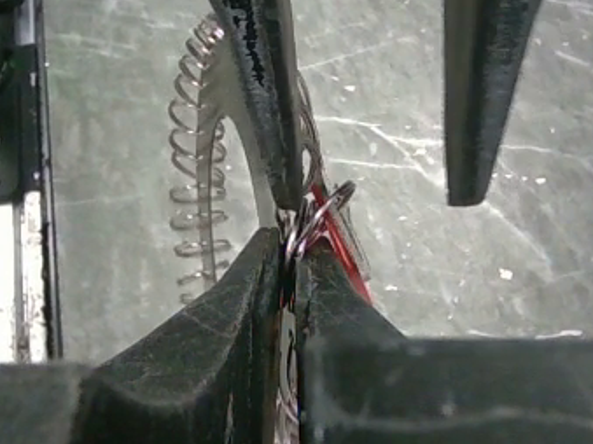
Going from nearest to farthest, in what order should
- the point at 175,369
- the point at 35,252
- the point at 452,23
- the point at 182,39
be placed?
the point at 175,369 → the point at 452,23 → the point at 35,252 → the point at 182,39

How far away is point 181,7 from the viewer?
0.503m

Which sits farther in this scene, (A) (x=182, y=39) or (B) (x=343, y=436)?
(A) (x=182, y=39)

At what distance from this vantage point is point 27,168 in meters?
0.468

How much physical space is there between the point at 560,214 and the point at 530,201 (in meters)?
0.021

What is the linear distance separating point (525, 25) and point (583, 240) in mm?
378

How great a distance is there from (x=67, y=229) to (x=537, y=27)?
36.2 centimetres

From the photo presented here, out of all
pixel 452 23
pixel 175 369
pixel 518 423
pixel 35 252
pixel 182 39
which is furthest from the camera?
pixel 182 39

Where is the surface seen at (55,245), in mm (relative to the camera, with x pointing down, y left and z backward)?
(15, 157, -457)

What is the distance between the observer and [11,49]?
0.488m

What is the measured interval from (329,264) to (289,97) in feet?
0.101

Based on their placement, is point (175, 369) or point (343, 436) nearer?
point (343, 436)

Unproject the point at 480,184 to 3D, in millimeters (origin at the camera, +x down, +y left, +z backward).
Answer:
(-7, -34, -127)

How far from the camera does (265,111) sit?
117mm

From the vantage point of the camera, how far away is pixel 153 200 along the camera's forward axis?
46.1 centimetres

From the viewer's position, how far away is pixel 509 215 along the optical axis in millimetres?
453

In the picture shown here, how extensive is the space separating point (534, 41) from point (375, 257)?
20.3cm

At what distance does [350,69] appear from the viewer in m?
0.485

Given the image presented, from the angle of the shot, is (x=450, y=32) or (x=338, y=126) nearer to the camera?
(x=450, y=32)

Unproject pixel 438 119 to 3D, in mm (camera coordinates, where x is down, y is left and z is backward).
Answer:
(-72, -99, -473)

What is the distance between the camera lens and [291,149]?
0.125 m

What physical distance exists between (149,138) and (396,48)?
0.613ft

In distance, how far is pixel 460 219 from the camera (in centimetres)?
45.3
